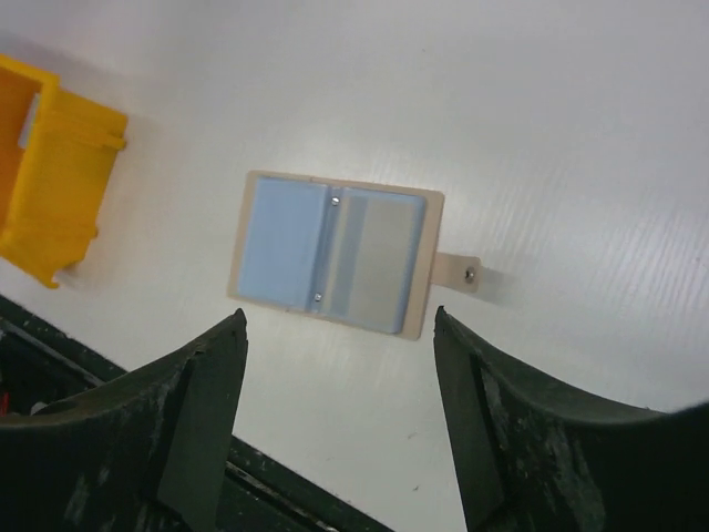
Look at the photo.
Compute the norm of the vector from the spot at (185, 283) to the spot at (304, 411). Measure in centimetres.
Straight line: 15.1 cm.
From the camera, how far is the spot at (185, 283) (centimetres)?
Its depth is about 37.3 cm.
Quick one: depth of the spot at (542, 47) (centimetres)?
I'd say 27.9 cm.
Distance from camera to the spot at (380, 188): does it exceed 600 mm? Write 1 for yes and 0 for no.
0
